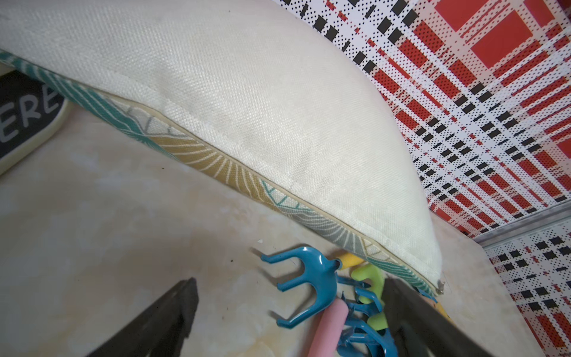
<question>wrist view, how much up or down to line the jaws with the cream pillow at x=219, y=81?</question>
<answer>3 in up</answer>
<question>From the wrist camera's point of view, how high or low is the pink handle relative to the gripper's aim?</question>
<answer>6 in down</answer>
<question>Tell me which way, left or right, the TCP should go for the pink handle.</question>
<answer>Right</answer>
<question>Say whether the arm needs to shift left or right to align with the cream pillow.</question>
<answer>Left</answer>
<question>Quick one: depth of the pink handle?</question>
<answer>8 in</answer>
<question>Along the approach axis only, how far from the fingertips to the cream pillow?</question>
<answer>4 in</answer>
